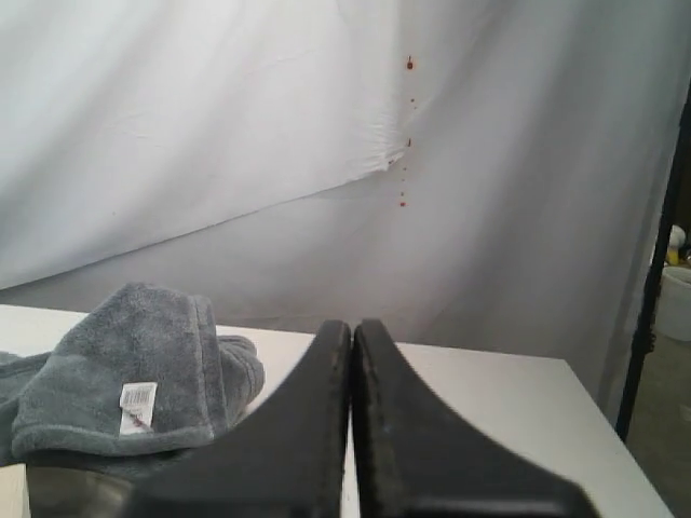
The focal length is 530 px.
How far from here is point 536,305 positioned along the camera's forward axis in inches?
41.26

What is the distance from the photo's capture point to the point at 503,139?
3.157 feet

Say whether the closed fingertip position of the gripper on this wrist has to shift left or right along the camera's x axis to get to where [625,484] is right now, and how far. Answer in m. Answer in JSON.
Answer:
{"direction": "right", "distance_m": 0.277}

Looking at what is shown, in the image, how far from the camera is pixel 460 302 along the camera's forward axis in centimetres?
104.4

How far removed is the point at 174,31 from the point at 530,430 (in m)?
0.797

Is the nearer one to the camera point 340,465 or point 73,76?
point 340,465

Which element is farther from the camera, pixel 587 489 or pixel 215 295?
pixel 215 295

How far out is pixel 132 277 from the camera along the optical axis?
1.010m

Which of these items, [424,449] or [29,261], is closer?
[424,449]

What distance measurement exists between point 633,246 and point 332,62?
2.158 ft

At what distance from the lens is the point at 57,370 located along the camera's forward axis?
1.657ft

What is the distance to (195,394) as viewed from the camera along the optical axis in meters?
0.505

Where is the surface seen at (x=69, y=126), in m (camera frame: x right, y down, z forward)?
(-0.475, -0.192, 0.929)

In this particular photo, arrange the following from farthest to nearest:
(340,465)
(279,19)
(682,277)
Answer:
(682,277)
(279,19)
(340,465)

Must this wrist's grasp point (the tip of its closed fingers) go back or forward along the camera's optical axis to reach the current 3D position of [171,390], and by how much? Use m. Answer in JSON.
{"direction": "forward", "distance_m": 0.385}

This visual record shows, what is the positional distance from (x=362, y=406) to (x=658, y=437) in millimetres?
2313

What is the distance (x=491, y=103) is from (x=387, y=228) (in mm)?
290

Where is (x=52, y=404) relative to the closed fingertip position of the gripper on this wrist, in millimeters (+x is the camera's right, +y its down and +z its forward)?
(-255, 111, 347)

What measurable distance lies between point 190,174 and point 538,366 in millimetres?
655

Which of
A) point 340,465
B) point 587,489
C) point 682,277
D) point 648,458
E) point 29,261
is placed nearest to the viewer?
point 340,465

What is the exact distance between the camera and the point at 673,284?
9.054ft

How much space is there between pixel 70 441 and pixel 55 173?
0.645 meters

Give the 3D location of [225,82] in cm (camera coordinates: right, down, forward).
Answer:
(-20.5, -26.7, 91.7)

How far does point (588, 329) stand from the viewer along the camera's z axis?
106.5cm

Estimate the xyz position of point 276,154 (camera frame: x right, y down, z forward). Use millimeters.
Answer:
(-121, -149, 955)

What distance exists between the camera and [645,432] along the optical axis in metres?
1.993

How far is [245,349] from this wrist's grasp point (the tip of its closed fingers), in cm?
49.4
